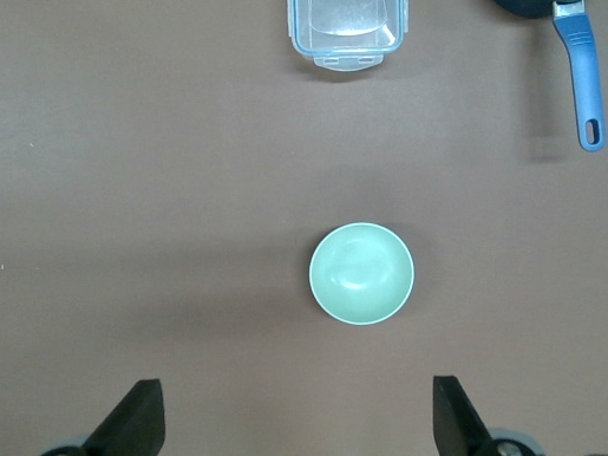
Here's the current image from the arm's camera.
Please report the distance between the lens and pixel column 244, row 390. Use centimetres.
around 67.1 centimetres

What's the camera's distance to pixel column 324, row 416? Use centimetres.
around 67.1 centimetres

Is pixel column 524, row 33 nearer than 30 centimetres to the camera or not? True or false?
false

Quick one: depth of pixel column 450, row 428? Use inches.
around 4.9 inches

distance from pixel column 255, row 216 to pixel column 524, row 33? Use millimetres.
around 435 millimetres

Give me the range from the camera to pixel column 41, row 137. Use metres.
around 0.635 metres

